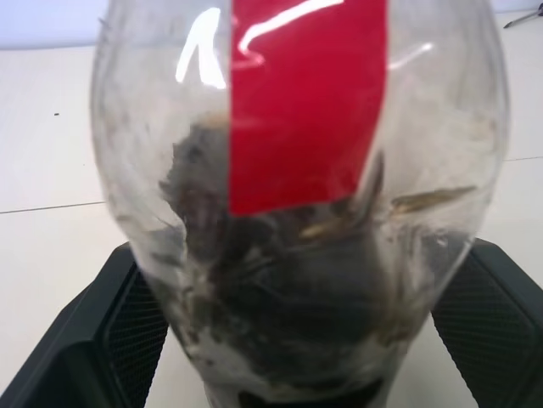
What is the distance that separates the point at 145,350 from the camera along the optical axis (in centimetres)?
7.0

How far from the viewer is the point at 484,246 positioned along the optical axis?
0.080 metres

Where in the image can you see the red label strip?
(307, 102)

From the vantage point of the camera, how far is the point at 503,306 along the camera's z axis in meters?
0.064

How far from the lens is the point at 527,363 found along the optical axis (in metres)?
0.059

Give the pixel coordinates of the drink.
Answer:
(288, 280)
